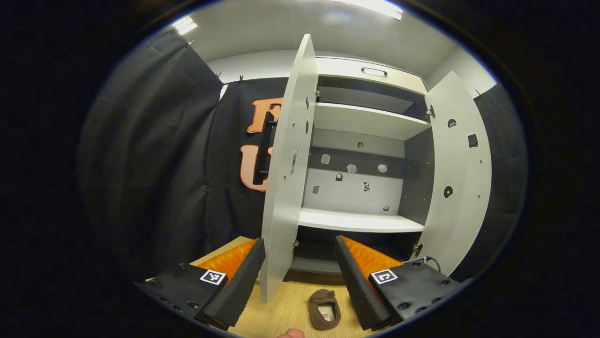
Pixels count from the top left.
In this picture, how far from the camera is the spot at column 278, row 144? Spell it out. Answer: twenty-one centimetres
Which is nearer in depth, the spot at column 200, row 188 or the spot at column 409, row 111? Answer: the spot at column 409, row 111
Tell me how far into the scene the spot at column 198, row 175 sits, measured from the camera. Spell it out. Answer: eighty-four centimetres
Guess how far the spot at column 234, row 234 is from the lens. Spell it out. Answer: one hundred centimetres
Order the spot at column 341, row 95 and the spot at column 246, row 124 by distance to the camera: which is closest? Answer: the spot at column 341, row 95
